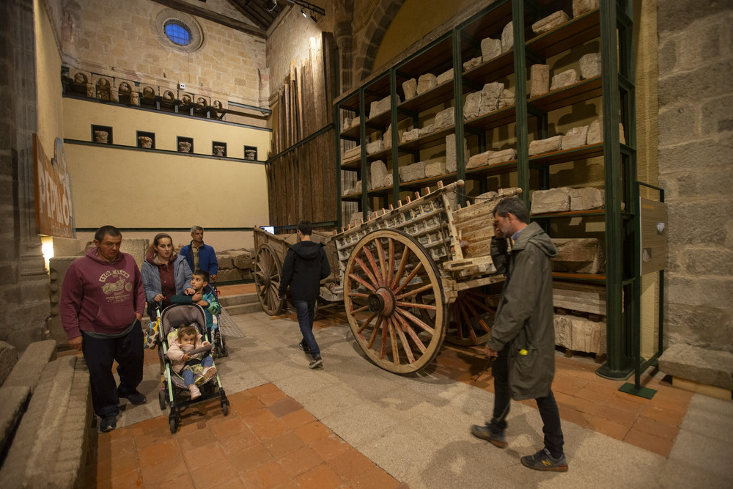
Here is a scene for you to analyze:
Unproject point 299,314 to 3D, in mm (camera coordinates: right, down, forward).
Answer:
(-751, 779, 3990)

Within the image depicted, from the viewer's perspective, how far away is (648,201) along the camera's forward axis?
303 centimetres

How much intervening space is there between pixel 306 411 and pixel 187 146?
9.46 metres

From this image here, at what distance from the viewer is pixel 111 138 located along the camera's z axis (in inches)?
359

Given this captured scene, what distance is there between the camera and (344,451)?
2377 mm

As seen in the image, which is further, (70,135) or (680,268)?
(70,135)

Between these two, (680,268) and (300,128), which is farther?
(300,128)

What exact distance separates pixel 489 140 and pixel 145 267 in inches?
185

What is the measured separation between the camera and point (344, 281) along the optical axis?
162 inches

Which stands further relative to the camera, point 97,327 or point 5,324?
point 5,324

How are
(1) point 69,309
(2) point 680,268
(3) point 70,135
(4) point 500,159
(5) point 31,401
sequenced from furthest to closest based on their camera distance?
(3) point 70,135
(4) point 500,159
(2) point 680,268
(1) point 69,309
(5) point 31,401

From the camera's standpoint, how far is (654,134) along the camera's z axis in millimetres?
3682

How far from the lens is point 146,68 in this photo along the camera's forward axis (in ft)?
33.3

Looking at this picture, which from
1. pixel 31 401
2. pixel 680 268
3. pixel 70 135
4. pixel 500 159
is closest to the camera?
pixel 31 401

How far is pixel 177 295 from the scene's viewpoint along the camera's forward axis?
11.0 ft

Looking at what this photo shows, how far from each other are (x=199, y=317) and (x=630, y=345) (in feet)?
14.2

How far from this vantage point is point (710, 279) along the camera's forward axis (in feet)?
10.8

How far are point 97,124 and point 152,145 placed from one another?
1220 mm

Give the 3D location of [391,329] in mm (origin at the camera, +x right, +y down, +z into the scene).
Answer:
(251, 844, 3541)

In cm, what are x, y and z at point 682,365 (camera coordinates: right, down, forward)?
(277, 106, 312)

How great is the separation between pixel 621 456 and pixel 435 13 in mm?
6519

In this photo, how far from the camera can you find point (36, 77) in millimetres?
4090

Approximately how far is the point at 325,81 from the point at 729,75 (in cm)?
693
